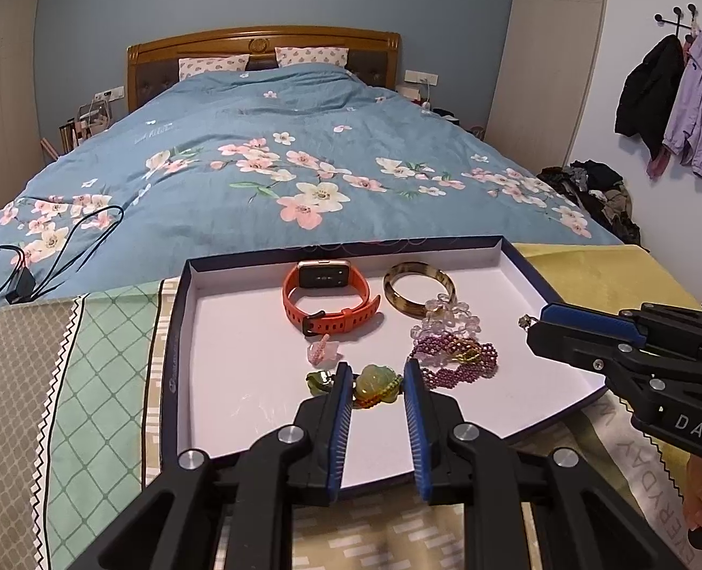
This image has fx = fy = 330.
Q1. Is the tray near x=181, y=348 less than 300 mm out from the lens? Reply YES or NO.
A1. YES

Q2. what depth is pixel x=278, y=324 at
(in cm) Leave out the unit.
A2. 23.9

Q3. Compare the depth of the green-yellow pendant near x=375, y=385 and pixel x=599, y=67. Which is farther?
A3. pixel x=599, y=67

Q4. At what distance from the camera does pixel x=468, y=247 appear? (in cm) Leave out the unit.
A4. 30.6

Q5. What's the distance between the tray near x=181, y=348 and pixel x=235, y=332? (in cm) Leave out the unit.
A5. 4.4

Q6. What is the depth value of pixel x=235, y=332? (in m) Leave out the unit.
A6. 0.228

